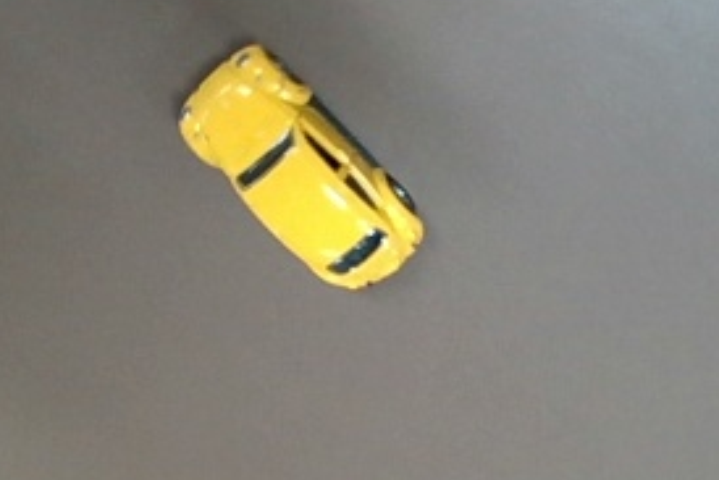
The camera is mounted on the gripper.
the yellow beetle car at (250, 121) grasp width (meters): 0.043
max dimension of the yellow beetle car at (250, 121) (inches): 3.8
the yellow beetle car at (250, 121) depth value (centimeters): 35.7
